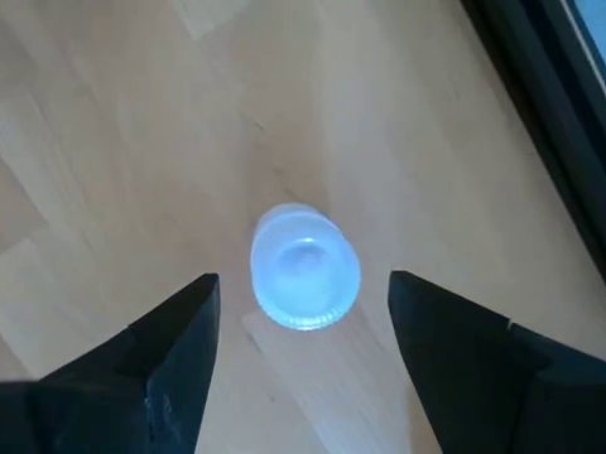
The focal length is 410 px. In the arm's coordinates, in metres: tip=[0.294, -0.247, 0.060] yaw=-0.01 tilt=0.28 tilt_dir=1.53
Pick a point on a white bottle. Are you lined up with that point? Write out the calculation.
White bottle: pixel (309, 302)
Where the gripper would land: (307, 285)
Offset right in the picture ≈ 0.000 m
Offset up in the picture ≈ -0.005 m
Picture right, in the arm's axes = (cos(yaw), sin(yaw)) = (cos(-0.01), sin(-0.01)) = (1.000, -0.010)
Picture up, in the arm's axes = (-sin(yaw), cos(yaw)) = (0.010, 1.000)
Move = offset right × picture right + offset up × picture up = 0.000 × (1.000, -0.010) + (-0.005) × (0.010, 1.000) = (0.000, -0.005) m
Target = tip + move = (0.294, -0.247) + (0.000, -0.005) = (0.294, -0.252) m
Distance to move = √(0.000² + (-0.005)²) = 0.005 m
Lined up (within 0.02 m)? 0.005 < 0.02, so yes
